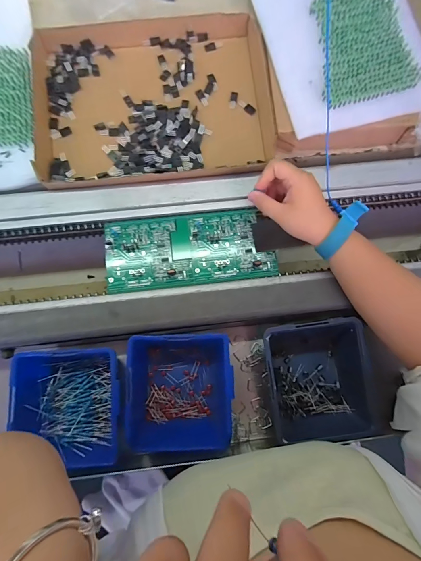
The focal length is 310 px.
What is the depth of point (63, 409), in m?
0.339
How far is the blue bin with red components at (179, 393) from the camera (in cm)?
37.8
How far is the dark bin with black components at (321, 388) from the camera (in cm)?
38.2
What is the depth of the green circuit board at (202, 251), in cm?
40.4
